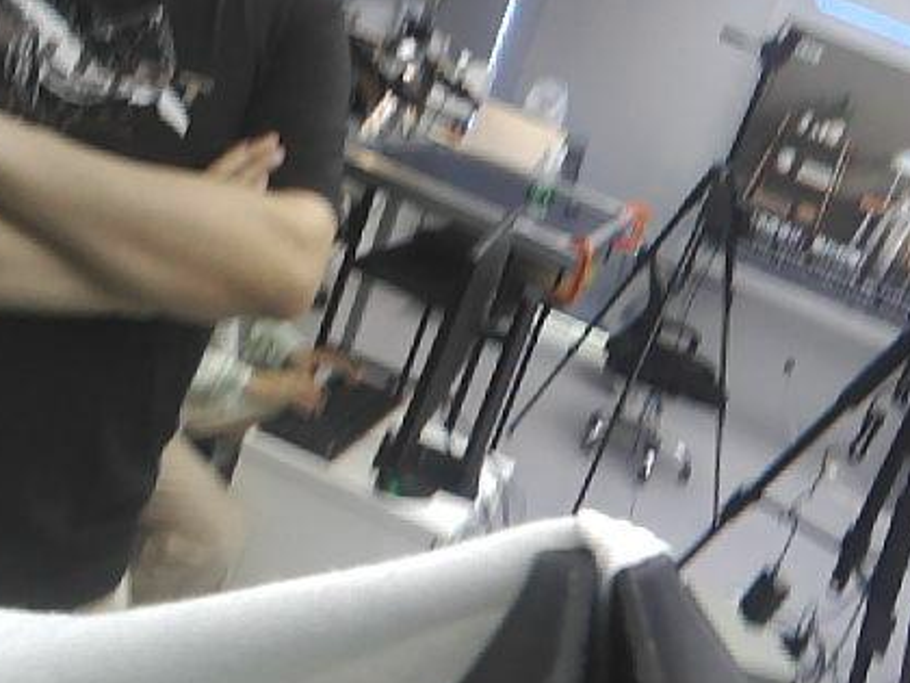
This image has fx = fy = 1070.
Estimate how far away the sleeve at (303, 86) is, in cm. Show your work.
Physical span ≈ 6.5 cm
Endpoints: (264, 83), (348, 91)
Span in the image = √((348 − 264)² + (91 − 83)²) = 84 px
Depth = focal length × physical span ÷ span in the image = 1070 × 6.5 ÷ 84 = 82.8 cm
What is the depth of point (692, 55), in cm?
440.9
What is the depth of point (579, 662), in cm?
9.4
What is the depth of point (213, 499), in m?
1.689
